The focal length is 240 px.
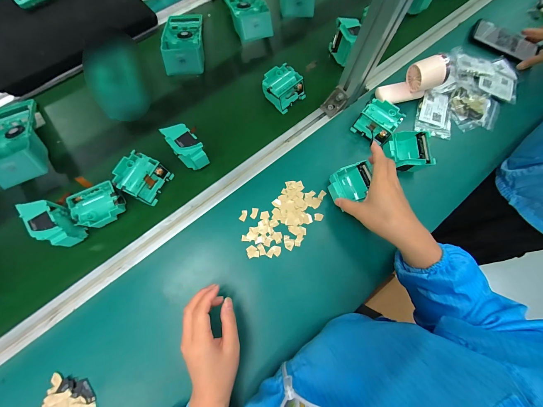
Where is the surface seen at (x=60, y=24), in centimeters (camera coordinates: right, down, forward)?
(-45.8, -38.9, 51.5)

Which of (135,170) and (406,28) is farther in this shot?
(406,28)

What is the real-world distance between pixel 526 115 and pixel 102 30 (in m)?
0.929

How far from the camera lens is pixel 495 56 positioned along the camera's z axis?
544mm

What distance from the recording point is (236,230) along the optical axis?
432 millimetres

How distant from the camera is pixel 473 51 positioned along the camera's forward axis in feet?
1.813

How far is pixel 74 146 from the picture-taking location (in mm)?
481

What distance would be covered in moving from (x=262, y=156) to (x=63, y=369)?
472 millimetres

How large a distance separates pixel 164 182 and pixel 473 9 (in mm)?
851

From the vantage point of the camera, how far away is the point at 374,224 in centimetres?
36.0

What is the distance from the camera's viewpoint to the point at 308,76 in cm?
54.4

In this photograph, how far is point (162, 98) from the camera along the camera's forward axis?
51.8 centimetres

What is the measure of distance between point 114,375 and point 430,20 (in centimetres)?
98.6

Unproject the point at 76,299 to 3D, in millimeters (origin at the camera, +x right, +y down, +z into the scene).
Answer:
(-318, 157, 388)

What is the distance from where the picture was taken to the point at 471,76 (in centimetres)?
52.1

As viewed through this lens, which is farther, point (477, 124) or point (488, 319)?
point (477, 124)

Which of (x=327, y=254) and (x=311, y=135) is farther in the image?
(x=311, y=135)

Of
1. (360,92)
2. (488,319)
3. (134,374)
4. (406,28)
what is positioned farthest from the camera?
(406,28)

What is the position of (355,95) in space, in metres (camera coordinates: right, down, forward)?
(0.170, -0.219, 0.483)

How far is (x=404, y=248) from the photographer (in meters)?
0.340

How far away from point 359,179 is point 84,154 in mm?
538

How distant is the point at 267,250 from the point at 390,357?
236mm

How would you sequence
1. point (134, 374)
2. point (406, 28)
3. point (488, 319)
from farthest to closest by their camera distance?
point (406, 28), point (134, 374), point (488, 319)
